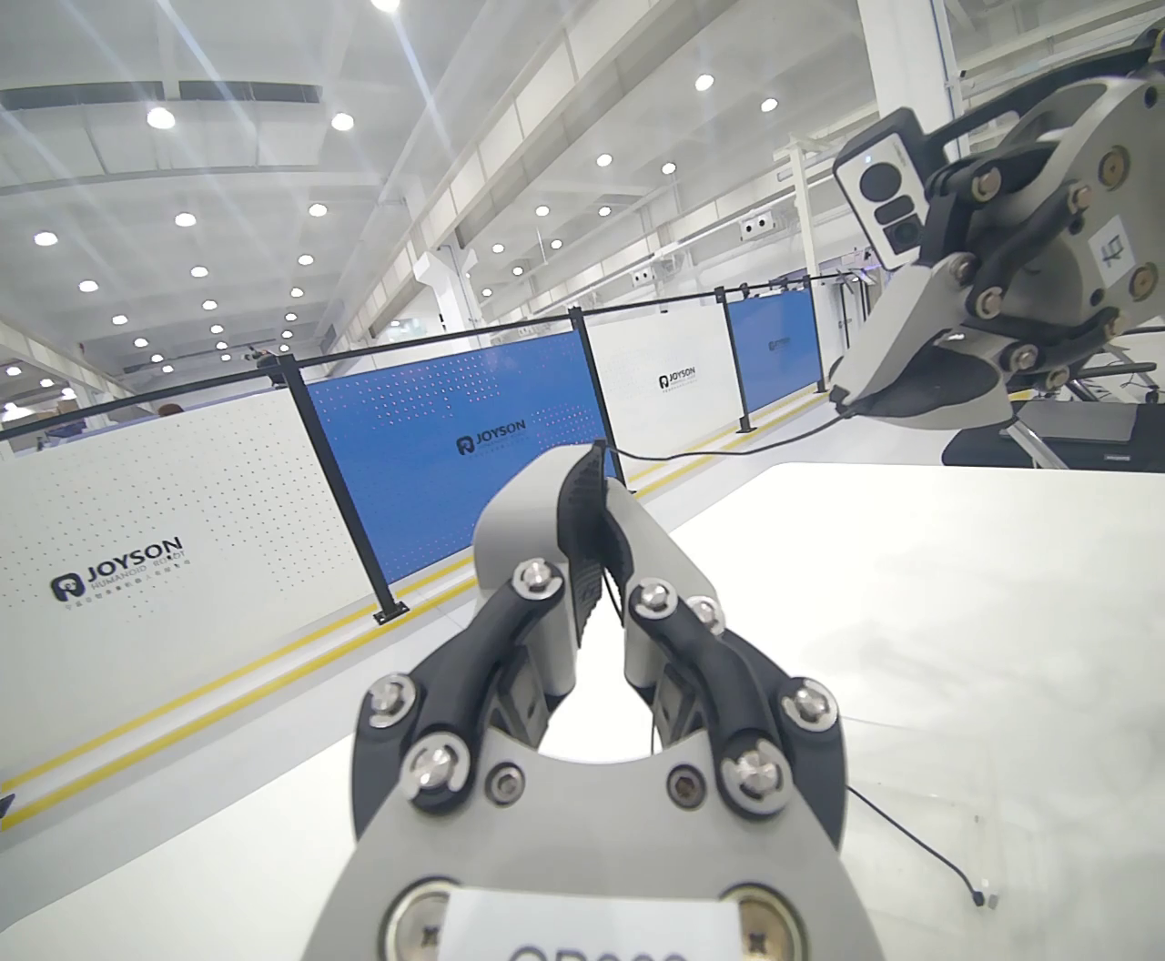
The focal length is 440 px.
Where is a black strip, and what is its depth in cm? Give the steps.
Location: (309, 415)
Opposite edges: (277, 359), (394, 617)
Size in the image = √((394 - 277)² + (617 - 359)²) = 283 px
Actual size ≈ 114.9 cm
Distance from the camera = focal length · actual size / size in the image = 440 · 114.9 / 283 = 178.6 cm
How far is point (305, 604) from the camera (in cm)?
176.4
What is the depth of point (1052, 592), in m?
0.303
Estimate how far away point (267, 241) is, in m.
4.700
